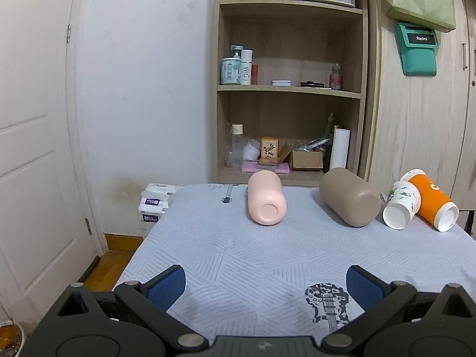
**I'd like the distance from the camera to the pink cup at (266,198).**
About 38 centimetres

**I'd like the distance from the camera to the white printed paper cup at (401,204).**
About 38 centimetres

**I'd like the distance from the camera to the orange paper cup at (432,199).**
About 41 centimetres

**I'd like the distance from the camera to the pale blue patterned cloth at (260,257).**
About 33 centimetres

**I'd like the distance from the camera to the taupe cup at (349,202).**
About 38 centimetres

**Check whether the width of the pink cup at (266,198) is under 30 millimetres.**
Nope

